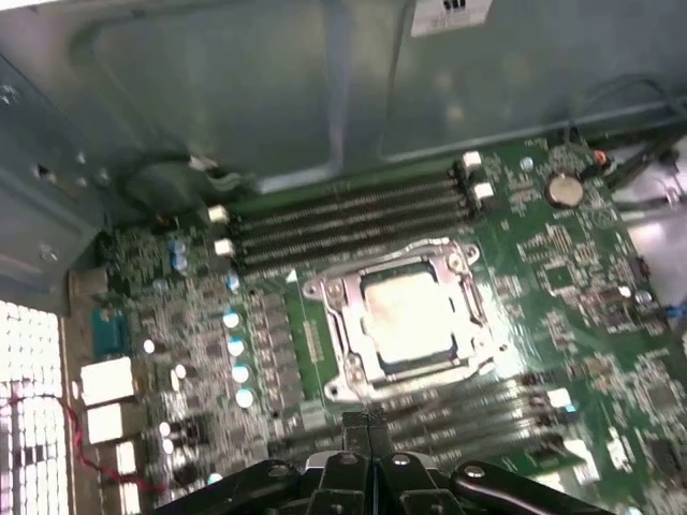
From the camera's point of view, which is nearer: the cpu cover near (340, 323) or point (32, 165)? Answer in a sentence.
Of the cpu cover near (340, 323) and point (32, 165), the lower depth value goes to point (32, 165).
How much distance lies between the green circuit board near (558, 279) and point (607, 249), point to point? Answer in a sentence.
distance from the green circuit board near (558, 279) to point (607, 249) is roughly 0.037 m
Quick one: depth of the green circuit board near (558, 279)? Answer in a sentence.
The camera sees the green circuit board near (558, 279) at a depth of 0.241 m.
Checking: how far is point (273, 231) from my camera right now? Answer in a sentence.
The range from the camera to point (273, 231) is 0.245 m.
What distance separates point (409, 350) from the camera? Answer in a sentence.
From the look of it, point (409, 350) is 0.222 m from the camera.
Depth estimate for point (639, 281), please. Answer in a sentence.
Along the camera's viewing axis, point (639, 281) is 0.240 m out.
